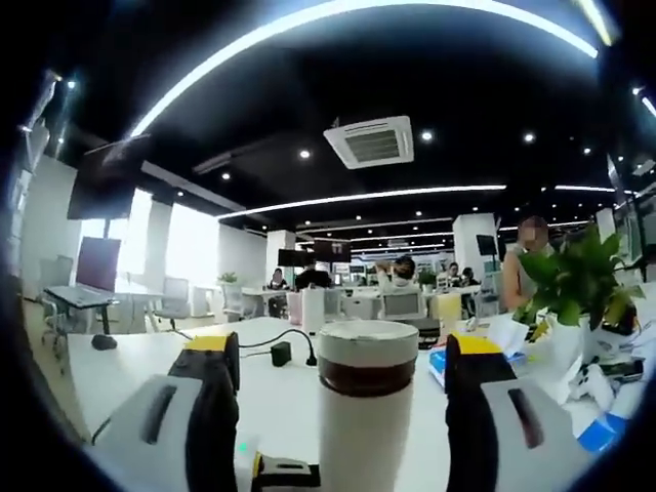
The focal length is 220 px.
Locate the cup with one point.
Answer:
(364, 441)

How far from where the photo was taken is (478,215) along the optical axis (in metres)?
5.00

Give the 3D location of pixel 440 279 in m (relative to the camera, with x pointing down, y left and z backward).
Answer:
(0.594, -1.503, -2.946)

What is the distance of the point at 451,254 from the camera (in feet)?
16.95

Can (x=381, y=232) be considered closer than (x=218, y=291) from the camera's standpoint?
No

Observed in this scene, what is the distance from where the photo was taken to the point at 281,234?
6.25 m

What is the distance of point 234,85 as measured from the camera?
175.1 centimetres

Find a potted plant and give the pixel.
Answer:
[580, 287]

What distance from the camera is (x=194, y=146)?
2666 millimetres

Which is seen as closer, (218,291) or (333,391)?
(333,391)

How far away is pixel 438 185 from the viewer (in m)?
4.08

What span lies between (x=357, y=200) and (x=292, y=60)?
11.825 ft

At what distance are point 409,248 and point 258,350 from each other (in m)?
5.24

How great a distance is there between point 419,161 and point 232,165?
10.802ft

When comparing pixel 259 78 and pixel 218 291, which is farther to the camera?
pixel 218 291

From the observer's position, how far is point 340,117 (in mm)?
2430

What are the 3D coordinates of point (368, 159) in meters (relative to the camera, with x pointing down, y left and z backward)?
(-1.120, -0.406, -2.867)

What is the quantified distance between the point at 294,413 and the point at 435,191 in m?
4.54

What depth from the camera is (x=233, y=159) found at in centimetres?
320.9

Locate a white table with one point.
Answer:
[133, 359]
